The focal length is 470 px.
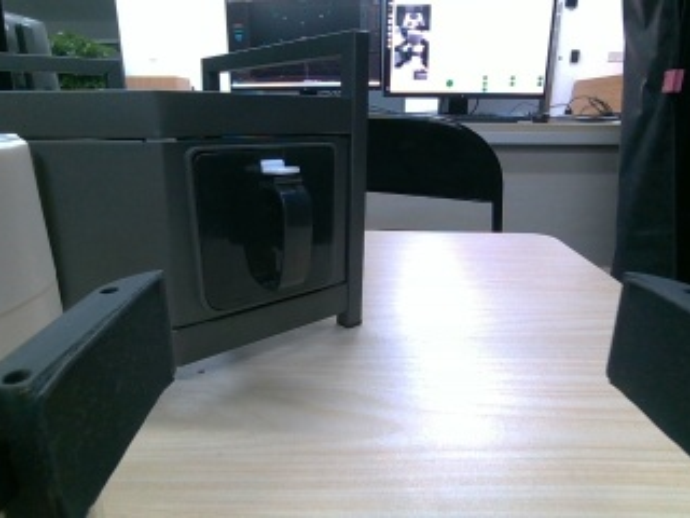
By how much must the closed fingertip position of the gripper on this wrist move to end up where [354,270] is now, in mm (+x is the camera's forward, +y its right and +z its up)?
(144, -4, 0)

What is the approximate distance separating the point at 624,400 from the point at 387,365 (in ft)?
0.346

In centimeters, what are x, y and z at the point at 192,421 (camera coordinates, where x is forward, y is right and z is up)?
(18.6, -6.0, -6.5)

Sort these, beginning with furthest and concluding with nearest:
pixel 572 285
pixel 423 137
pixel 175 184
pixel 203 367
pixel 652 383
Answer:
pixel 423 137 → pixel 572 285 → pixel 203 367 → pixel 175 184 → pixel 652 383

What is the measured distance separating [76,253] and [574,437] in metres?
0.211

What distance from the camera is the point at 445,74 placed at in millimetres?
1767

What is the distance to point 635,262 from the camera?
1.256m

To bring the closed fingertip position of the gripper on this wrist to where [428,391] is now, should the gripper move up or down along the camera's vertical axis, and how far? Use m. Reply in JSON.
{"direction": "down", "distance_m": 0.053}

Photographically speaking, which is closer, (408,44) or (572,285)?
(572,285)

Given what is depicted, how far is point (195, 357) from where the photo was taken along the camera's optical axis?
201 mm

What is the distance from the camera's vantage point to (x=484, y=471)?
0.160m

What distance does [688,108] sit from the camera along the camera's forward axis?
115.0 cm

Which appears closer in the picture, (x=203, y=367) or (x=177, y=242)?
(x=177, y=242)

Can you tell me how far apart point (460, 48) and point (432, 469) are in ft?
6.021

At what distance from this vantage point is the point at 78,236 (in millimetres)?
191

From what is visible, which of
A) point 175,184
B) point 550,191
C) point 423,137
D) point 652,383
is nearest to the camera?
point 652,383

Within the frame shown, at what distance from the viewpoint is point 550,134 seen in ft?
5.050

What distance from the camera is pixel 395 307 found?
0.309 meters

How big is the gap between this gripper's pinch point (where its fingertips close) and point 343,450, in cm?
8.5

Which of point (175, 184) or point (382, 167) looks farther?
point (382, 167)

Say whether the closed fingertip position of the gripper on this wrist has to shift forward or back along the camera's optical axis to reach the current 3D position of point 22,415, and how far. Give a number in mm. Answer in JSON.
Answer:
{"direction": "back", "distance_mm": 54}

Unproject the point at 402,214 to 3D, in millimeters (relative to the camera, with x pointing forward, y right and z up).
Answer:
(1247, 152, 117)

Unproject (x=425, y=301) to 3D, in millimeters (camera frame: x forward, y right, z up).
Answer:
(322, 55, -29)

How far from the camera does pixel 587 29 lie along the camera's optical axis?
3637 millimetres

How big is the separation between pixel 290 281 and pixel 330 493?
0.086 meters

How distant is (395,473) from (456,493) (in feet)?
0.068

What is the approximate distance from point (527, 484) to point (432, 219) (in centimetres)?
110.5
